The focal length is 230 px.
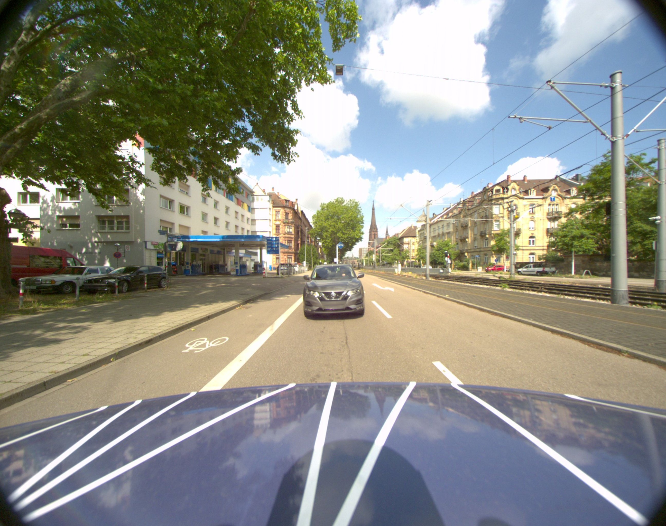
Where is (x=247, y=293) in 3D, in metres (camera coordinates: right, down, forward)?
(-5.09, 1.62, 13.70)

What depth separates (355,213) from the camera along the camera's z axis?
198ft

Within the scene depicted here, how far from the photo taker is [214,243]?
101 feet

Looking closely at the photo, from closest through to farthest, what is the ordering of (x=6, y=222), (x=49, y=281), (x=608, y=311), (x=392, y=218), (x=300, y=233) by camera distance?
(x=608, y=311) → (x=6, y=222) → (x=49, y=281) → (x=392, y=218) → (x=300, y=233)

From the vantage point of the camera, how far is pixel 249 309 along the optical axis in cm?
942

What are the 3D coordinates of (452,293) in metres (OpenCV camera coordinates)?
(5.81, 1.38, 11.46)

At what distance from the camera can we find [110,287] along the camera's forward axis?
11.2 metres

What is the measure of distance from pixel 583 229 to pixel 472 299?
27489mm

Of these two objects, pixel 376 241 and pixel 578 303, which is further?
pixel 376 241

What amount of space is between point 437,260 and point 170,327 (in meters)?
71.6

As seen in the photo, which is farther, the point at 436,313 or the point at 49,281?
the point at 49,281

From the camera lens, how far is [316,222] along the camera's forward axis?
6276 cm

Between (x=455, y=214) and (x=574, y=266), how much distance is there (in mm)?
42999

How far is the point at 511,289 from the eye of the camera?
13879mm

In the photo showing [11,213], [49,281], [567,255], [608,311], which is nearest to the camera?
[608,311]

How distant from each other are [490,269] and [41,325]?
57.8m

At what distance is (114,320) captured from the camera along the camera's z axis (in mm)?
6803

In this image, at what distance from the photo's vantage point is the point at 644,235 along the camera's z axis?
22154 millimetres

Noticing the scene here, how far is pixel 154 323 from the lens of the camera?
658 cm

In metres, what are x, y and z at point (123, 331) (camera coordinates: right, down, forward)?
(-5.22, 1.64, 5.79)

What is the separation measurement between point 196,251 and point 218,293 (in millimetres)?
23872

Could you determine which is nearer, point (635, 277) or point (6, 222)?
point (6, 222)

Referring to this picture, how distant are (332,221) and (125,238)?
48515 millimetres
